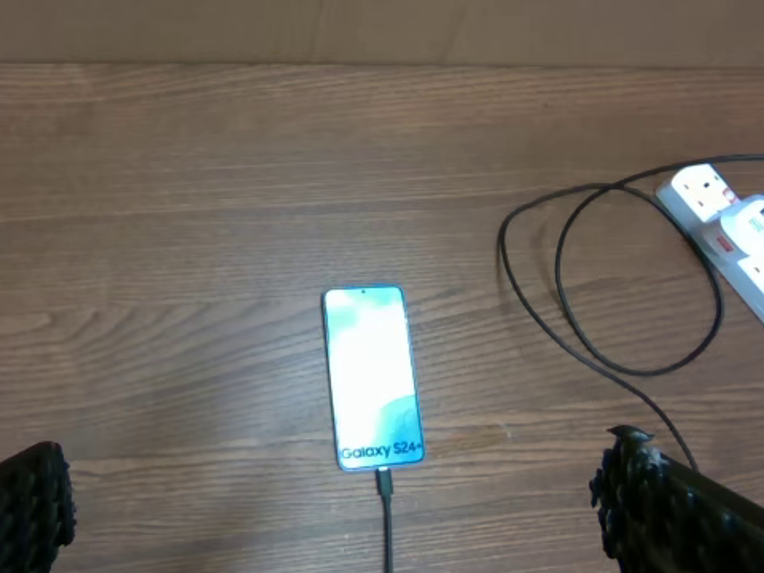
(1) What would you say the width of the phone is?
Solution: 7.4 cm.
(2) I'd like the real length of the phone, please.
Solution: 15.6 cm.
